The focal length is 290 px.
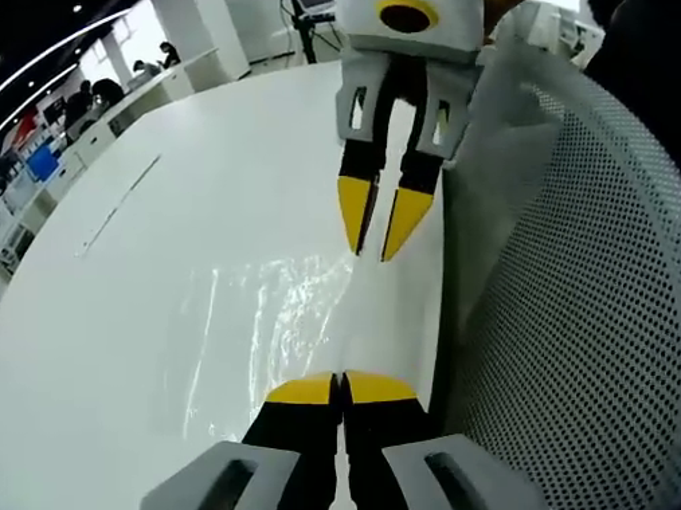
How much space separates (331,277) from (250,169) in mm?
231

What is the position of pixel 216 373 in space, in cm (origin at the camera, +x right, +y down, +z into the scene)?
(-10.3, 10.1, 20.9)

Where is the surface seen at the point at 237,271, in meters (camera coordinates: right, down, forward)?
(-0.103, 0.017, 0.272)

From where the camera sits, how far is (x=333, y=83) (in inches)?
21.57

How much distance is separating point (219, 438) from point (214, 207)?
0.919 feet

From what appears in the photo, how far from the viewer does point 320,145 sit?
38.4 centimetres

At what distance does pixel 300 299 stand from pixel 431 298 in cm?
10.9

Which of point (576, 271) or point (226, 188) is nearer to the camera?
point (576, 271)

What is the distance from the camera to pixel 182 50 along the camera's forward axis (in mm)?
3184

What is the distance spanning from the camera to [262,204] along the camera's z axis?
32.8 cm

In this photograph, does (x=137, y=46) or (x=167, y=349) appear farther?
(x=137, y=46)

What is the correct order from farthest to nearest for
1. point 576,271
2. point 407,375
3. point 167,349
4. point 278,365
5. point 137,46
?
point 137,46, point 167,349, point 278,365, point 407,375, point 576,271

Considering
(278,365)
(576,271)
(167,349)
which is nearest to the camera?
(576,271)

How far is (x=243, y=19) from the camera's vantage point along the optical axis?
3480 mm

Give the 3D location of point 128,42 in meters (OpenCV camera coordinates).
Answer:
(-4.304, -4.258, 3.275)

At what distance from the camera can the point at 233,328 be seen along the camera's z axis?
9.22 inches

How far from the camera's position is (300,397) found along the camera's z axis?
0.085 meters

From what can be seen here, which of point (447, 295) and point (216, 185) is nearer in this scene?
point (447, 295)

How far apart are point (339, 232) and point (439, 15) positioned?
0.213 m

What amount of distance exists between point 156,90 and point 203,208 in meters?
3.087

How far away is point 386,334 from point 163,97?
131.47 inches

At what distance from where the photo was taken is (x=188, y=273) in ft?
0.935

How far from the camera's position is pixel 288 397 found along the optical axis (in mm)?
84
